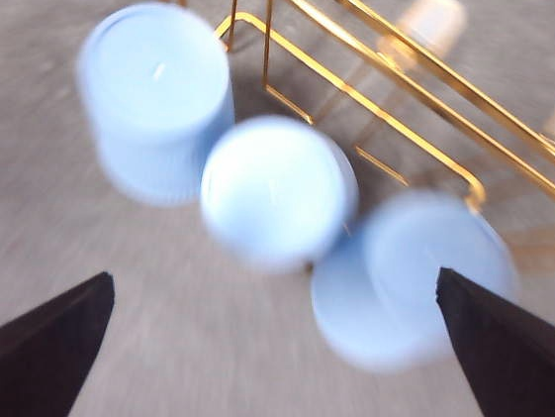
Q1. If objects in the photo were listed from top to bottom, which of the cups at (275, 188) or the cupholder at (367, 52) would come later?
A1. the cups

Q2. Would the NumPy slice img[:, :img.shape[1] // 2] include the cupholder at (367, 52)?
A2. no

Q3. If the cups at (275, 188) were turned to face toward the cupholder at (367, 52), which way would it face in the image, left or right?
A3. right

